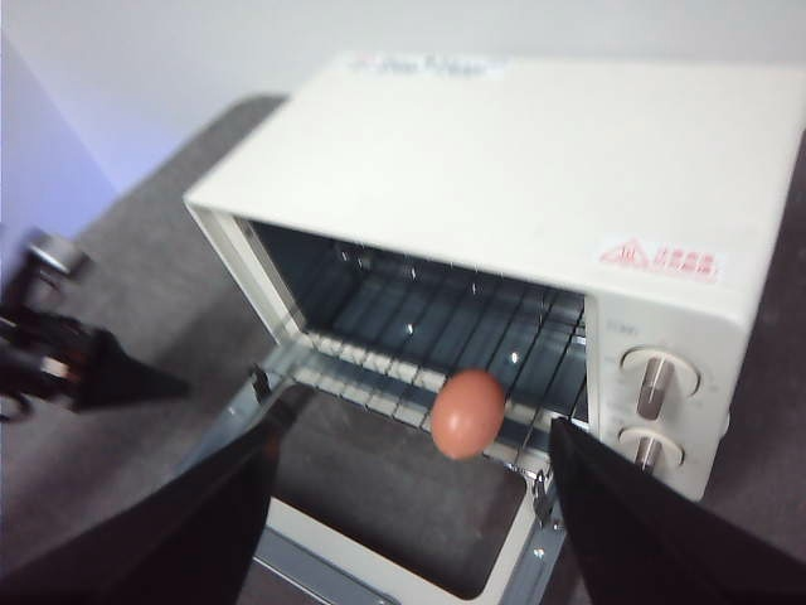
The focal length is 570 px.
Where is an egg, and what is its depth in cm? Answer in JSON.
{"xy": [469, 406], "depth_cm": 36.0}
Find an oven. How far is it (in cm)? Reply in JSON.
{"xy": [556, 226], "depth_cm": 29.9}
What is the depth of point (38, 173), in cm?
114.9
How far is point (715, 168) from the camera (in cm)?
30.0
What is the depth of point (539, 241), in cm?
29.4
